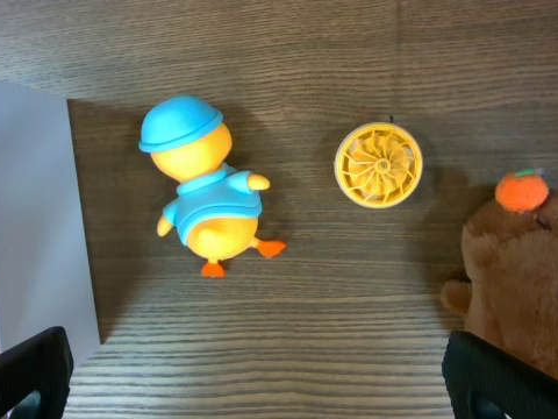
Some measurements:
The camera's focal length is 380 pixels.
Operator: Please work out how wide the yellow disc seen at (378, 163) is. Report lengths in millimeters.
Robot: about 52 millimeters
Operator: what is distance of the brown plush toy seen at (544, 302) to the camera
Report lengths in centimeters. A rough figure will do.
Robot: about 18 centimeters
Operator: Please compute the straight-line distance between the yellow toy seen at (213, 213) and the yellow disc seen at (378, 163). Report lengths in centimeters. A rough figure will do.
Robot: about 10 centimeters
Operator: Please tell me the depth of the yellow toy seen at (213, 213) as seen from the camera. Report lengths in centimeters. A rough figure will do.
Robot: about 22 centimeters
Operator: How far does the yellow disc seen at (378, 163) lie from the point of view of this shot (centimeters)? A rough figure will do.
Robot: about 22 centimeters
